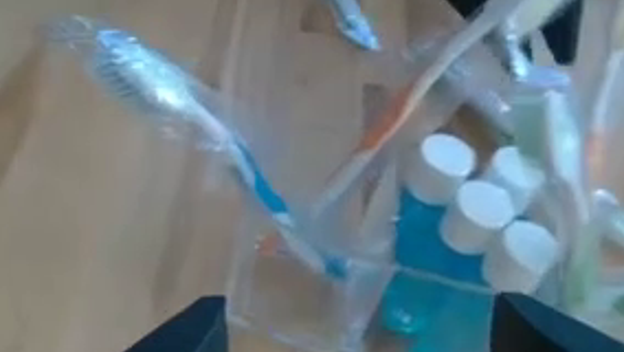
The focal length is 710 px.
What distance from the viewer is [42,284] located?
1.015 feet

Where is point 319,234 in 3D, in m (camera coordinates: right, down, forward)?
(0.004, 0.030, 0.361)

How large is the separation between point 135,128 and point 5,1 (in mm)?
128

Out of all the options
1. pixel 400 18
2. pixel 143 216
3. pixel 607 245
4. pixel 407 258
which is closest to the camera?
pixel 407 258

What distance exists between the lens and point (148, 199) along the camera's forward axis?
353mm

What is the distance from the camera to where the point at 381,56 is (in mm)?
471

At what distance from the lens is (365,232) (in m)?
0.367

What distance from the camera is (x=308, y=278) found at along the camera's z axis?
0.343m

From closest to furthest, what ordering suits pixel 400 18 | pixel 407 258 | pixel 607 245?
pixel 407 258, pixel 607 245, pixel 400 18

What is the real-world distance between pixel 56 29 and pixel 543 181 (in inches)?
11.52

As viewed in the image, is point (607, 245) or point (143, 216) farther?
point (607, 245)

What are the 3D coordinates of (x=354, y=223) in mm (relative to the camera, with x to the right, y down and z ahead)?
(22, 25, 370)

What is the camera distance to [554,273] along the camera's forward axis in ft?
0.862

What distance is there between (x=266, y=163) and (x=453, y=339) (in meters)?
0.143

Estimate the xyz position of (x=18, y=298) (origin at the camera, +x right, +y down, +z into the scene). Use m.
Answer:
(-0.127, 0.053, 0.303)

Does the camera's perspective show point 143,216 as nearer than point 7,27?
Yes

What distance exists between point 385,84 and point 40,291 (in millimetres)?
246

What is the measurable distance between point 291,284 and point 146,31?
0.637ft

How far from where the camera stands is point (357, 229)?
0.367 m

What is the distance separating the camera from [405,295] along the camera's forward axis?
0.280m

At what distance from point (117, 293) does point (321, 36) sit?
233 mm

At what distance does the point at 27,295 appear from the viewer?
0.304 meters
